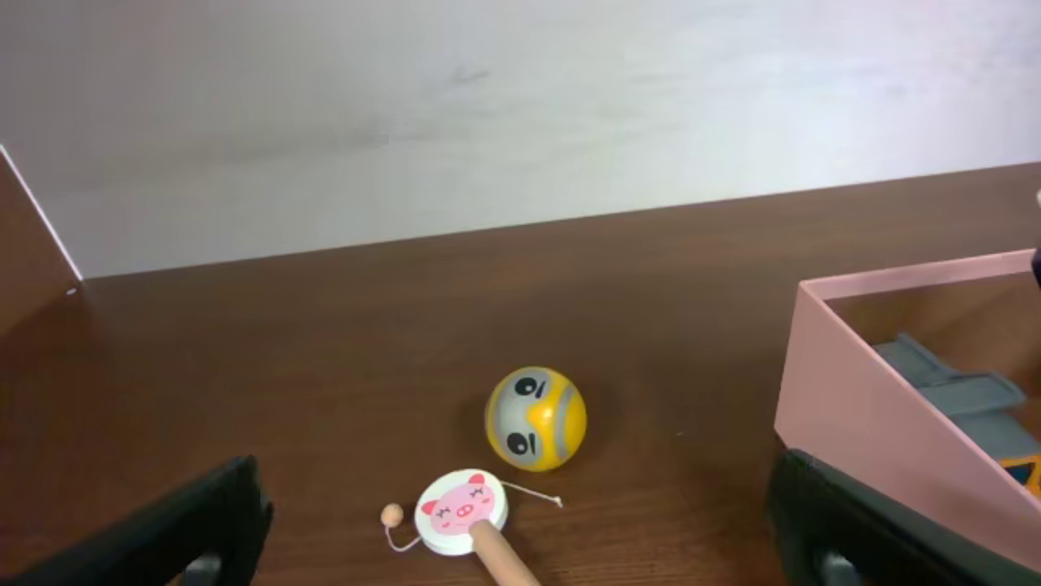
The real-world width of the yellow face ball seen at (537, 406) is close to 5.5 centimetres.
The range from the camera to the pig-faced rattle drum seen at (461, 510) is 28.1 centimetres.
